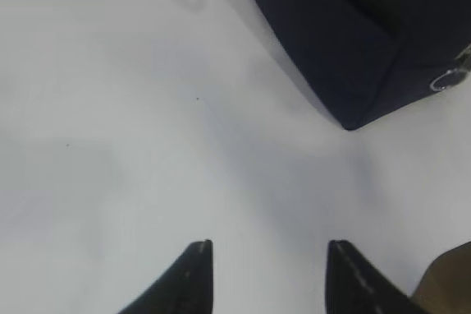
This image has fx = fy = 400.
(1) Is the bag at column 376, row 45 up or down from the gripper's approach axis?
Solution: up
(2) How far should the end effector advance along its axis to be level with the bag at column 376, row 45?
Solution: 8.2 inches
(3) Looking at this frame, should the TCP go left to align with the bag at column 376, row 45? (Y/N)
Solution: N
